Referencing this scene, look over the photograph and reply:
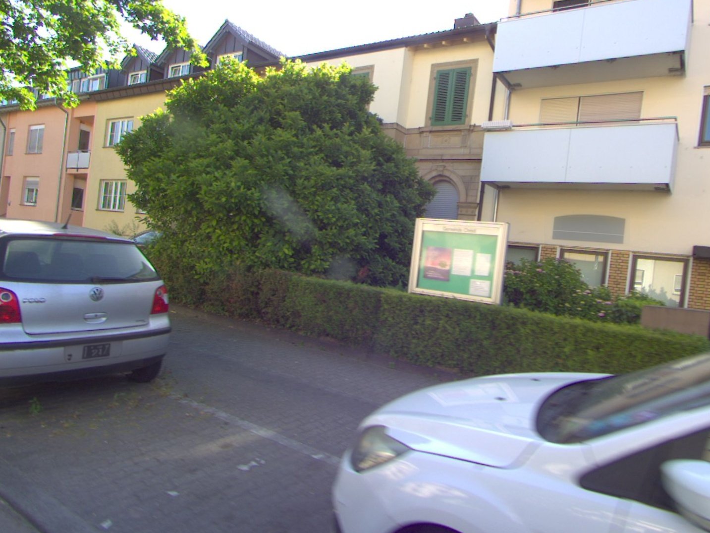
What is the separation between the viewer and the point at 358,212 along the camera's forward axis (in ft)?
29.7

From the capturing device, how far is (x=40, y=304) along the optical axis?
13.0 ft

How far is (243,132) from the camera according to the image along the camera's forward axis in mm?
8677

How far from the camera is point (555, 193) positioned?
490 inches

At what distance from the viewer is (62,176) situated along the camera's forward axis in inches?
1132

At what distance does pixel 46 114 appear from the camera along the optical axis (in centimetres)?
3038

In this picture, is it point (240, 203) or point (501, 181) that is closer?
point (240, 203)

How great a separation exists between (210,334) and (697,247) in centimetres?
980

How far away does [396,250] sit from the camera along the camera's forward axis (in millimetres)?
9905

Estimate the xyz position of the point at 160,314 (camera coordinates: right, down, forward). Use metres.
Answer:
(-1.83, 0.44, 4.83)

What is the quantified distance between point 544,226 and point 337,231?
267 inches

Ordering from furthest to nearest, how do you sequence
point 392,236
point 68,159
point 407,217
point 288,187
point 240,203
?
point 68,159 > point 407,217 > point 392,236 > point 288,187 > point 240,203

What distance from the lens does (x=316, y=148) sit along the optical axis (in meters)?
8.72

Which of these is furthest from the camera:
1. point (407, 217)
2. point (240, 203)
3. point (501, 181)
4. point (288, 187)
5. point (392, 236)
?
point (501, 181)

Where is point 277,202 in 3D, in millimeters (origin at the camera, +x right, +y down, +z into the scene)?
(-1243, -1001, 8104)

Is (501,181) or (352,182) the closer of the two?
(352,182)

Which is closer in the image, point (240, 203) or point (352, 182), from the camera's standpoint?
point (240, 203)

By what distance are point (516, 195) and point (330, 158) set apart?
657 centimetres

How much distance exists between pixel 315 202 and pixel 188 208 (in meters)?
2.08

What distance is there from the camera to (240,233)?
8385 millimetres

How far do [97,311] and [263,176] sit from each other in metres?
4.33

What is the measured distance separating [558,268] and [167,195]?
7766 mm

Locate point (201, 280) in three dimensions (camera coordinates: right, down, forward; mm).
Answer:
(-2748, 246, 9100)
